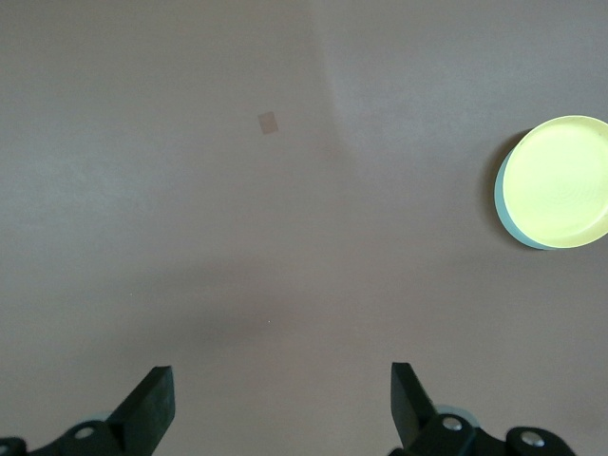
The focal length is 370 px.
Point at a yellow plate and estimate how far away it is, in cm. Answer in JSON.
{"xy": [559, 181], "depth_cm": 54.2}
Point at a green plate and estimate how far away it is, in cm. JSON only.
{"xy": [503, 201], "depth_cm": 53.3}
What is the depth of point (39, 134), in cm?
55.1
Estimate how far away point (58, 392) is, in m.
0.605
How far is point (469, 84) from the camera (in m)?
0.531
